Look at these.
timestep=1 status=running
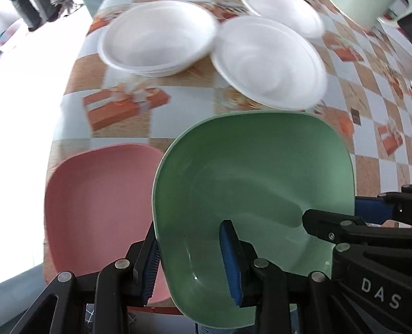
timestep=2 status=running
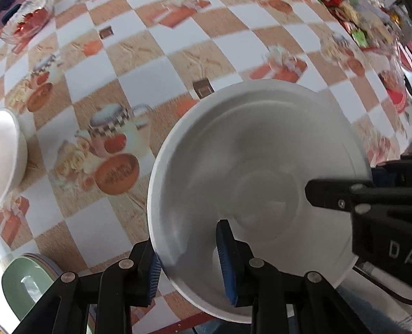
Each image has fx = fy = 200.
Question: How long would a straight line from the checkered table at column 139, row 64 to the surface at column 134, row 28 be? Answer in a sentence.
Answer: Measured in 3D, the distance from the checkered table at column 139, row 64 to the surface at column 134, row 28 is 74 millimeters.

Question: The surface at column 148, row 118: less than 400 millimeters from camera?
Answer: yes

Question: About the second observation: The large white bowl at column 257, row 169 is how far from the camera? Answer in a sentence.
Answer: The large white bowl at column 257, row 169 appears at a camera distance of 134 millimeters.

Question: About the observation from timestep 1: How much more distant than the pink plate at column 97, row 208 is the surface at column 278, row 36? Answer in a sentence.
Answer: The surface at column 278, row 36 is farther from the camera than the pink plate at column 97, row 208 by 45 millimeters.

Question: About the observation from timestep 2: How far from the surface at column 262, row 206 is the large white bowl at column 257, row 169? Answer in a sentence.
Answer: The straight-line distance between the large white bowl at column 257, row 169 and the surface at column 262, row 206 is 27 millimeters.

